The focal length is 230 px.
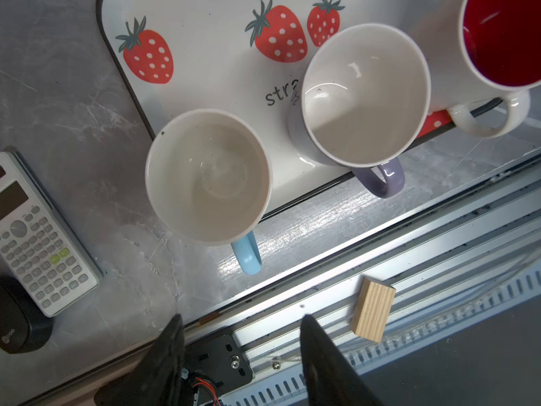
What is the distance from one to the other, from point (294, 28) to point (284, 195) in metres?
0.16

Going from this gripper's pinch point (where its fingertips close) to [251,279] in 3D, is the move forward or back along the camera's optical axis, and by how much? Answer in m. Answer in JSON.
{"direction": "forward", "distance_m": 0.176}

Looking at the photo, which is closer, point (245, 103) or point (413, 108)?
point (413, 108)

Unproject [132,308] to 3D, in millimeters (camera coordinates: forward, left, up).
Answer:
(263, 171, -121)

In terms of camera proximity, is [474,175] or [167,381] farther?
[474,175]

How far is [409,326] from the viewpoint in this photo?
0.973ft

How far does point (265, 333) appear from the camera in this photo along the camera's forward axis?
28.4 centimetres

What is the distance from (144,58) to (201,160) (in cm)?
11.3

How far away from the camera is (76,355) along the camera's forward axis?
26.5 centimetres

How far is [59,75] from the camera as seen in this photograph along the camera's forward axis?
21.5 centimetres

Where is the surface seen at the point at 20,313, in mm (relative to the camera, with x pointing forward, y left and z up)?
(225, 283, -118)

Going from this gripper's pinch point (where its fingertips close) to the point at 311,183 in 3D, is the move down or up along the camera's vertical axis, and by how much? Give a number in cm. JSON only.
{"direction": "up", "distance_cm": 7.0}

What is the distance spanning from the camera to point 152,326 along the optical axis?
0.882ft

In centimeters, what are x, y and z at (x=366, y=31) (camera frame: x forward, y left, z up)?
(15.9, -6.2, 10.7)

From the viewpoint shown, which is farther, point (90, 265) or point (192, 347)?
point (192, 347)

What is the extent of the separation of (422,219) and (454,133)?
91 mm

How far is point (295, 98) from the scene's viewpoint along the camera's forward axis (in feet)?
0.75

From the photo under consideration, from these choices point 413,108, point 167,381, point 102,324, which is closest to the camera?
point 167,381

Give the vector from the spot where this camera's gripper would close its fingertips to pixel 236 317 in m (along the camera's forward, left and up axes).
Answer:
(0.184, 0.030, -0.082)

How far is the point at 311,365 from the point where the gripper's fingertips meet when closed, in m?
0.03

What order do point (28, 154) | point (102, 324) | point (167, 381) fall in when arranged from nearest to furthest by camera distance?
1. point (167, 381)
2. point (28, 154)
3. point (102, 324)

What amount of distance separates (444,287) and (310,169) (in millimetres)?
206

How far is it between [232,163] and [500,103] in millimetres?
284

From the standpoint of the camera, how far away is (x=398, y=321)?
29.5cm

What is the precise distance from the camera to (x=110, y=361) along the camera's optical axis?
0.27 m

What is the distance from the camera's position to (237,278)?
26.9 cm

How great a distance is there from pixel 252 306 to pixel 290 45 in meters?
0.27
